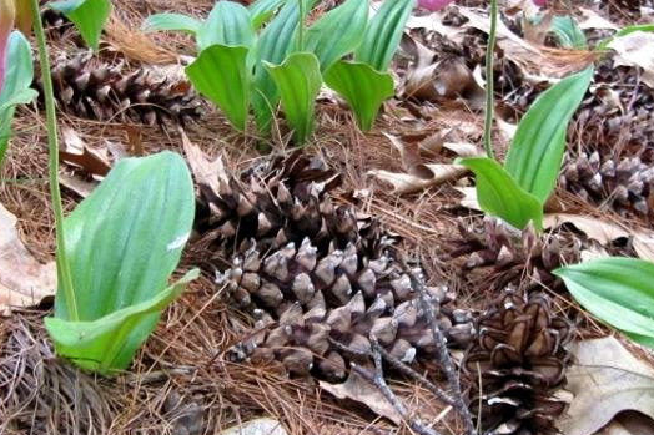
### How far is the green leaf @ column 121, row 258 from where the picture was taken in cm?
52.6 cm.

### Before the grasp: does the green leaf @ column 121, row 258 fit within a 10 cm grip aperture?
Yes.

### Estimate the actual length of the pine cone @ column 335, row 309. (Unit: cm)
14.0 cm.

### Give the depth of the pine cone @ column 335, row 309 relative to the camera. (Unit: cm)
55.0 cm.

